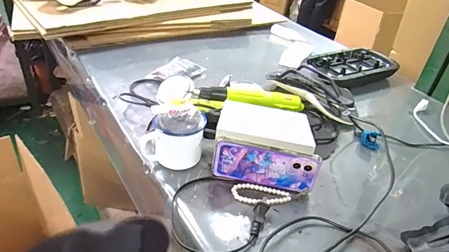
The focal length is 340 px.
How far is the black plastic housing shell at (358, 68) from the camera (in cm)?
96.1
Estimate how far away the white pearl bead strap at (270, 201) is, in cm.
55.7
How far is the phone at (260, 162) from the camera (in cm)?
55.5
